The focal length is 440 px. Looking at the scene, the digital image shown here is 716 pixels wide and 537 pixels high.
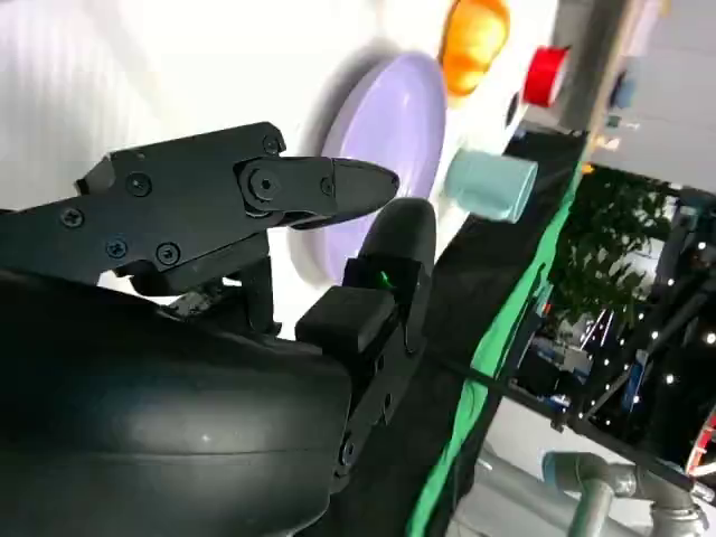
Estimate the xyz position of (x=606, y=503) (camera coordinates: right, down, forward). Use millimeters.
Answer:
(725, 676, 1264)

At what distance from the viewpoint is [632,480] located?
4.757 ft

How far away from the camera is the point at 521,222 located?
1.05 metres

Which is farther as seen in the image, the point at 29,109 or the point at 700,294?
the point at 700,294

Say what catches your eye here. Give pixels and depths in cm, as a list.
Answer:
- bread (474, 40): 39.2 cm
- plate (385, 139): 36.0 cm

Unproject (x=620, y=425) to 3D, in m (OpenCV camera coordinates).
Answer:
(3.180, 1.863, 5.269)

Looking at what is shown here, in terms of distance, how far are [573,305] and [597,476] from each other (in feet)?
9.75

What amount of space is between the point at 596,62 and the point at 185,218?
2179 millimetres

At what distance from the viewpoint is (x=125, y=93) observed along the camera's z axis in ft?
0.55

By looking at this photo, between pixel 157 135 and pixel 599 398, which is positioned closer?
pixel 157 135

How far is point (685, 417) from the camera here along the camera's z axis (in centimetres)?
502.1

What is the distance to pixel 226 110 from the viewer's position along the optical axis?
21.4 centimetres

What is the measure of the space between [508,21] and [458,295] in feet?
2.30

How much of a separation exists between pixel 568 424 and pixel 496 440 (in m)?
0.92

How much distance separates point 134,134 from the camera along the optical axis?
0.581 feet

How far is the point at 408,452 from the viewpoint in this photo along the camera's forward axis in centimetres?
91.8

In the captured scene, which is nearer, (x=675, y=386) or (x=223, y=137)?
(x=223, y=137)

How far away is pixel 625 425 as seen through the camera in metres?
5.25
